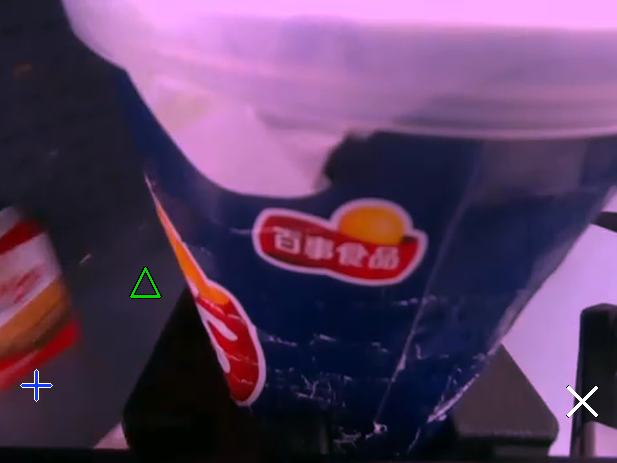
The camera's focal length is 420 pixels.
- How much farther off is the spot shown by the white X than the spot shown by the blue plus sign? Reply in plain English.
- Looks like 135 mm.
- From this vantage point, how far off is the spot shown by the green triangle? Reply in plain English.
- I'd say 425 mm.
